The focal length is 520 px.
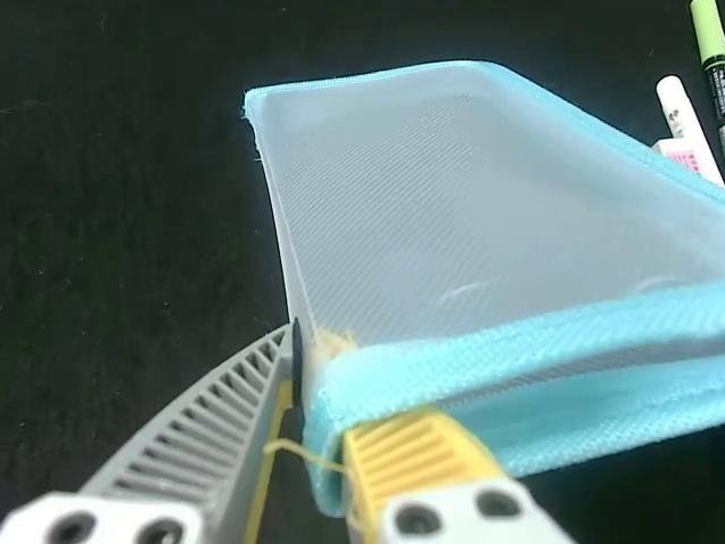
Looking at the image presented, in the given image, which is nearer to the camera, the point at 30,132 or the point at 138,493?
the point at 138,493

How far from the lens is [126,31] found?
11.74 inches

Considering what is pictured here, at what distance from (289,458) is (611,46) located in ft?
0.91

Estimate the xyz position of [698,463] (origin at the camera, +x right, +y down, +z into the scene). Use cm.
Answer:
(14.7, 8.4, 23.1)

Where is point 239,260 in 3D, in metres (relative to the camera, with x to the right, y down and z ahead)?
(-0.061, -0.006, 0.255)

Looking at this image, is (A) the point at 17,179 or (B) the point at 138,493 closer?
(B) the point at 138,493

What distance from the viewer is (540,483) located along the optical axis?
228mm

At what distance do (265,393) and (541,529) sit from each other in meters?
0.06

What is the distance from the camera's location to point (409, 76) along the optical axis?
0.28 metres

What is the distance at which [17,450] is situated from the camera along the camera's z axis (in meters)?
0.23

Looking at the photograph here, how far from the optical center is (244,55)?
29.2 cm

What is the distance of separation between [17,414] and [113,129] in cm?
15.2

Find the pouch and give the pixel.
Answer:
[454,205]

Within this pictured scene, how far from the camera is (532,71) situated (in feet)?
0.95

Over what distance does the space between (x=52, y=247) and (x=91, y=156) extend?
0.05 m

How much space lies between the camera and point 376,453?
3.73 inches

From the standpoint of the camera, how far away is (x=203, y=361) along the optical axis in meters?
0.24
